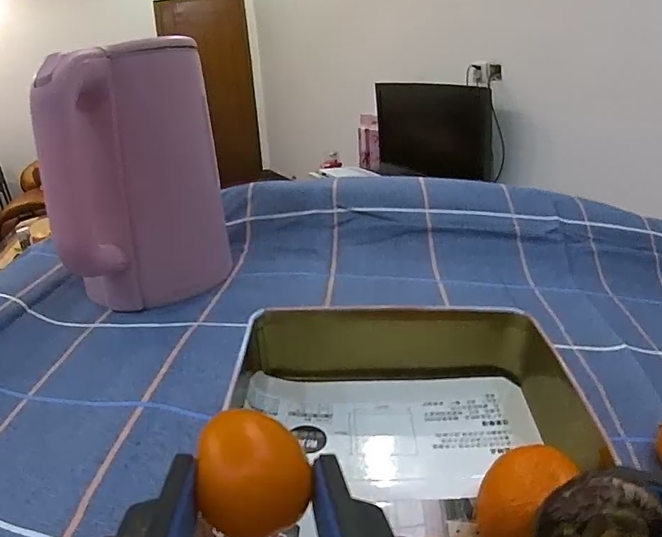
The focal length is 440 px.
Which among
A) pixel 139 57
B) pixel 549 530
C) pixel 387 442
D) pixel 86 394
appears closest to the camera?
pixel 549 530

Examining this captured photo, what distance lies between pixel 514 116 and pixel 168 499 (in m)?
1.80

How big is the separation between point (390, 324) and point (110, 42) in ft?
14.18

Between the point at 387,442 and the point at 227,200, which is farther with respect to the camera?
the point at 227,200

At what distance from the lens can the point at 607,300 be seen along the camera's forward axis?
340 mm

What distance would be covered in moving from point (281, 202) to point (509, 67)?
59.50 inches

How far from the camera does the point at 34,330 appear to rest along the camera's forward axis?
27.8 centimetres

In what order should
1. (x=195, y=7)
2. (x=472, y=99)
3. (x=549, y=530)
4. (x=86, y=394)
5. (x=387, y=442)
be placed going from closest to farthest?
1. (x=549, y=530)
2. (x=387, y=442)
3. (x=86, y=394)
4. (x=472, y=99)
5. (x=195, y=7)

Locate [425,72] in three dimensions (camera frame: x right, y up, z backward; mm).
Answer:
(494, 984, -1978)

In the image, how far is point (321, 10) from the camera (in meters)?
2.71

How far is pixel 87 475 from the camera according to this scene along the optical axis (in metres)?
0.16

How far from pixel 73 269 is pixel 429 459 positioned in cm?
24.8

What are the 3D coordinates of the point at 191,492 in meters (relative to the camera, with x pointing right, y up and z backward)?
(-0.033, -0.055, -0.092)

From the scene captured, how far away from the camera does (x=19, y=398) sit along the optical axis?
0.21 metres

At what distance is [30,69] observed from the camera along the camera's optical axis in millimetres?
3043

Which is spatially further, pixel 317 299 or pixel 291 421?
pixel 317 299

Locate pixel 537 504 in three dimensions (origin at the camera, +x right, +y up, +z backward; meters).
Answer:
(0.074, -0.074, -0.121)

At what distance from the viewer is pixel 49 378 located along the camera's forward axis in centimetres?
23.0

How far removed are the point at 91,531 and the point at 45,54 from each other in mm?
4404

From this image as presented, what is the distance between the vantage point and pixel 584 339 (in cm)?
28.0

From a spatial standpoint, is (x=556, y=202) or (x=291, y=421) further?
(x=556, y=202)

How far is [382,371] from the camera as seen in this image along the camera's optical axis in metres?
0.23

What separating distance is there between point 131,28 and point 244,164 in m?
1.84
